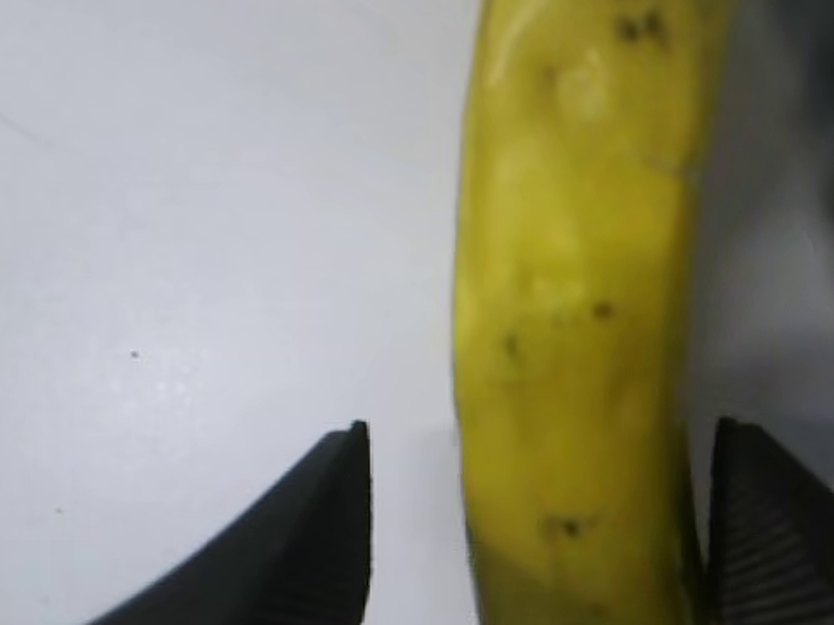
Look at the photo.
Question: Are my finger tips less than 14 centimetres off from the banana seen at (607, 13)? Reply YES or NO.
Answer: YES

